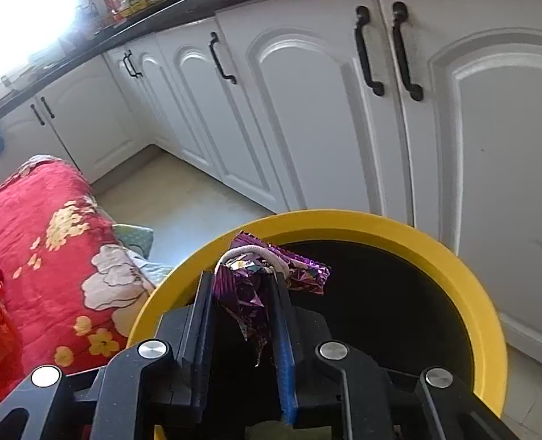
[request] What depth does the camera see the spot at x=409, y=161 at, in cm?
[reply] 49.5 cm
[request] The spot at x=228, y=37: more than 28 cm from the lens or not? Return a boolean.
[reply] true
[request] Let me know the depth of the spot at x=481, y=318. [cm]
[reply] 21.5 cm
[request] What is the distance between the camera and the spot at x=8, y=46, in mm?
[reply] 1534 mm
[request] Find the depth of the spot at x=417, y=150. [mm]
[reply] 464 mm
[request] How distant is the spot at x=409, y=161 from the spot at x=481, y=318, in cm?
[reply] 32.6 cm
